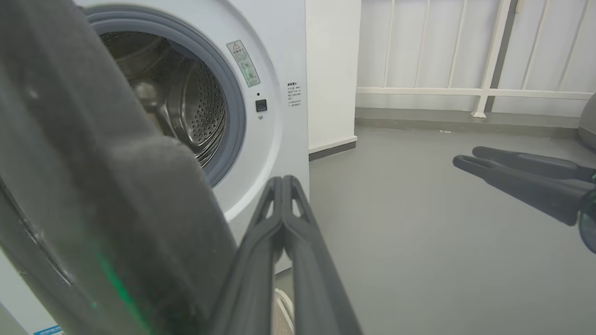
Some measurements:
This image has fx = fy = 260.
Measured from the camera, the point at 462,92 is 1.80 meters away.
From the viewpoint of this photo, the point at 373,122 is 1.79 meters away.
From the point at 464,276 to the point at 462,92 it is 1.56 meters.
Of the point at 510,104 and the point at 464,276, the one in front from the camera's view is the point at 464,276.
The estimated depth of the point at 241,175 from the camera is 0.54 meters.
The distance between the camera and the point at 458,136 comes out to 1.55 meters.
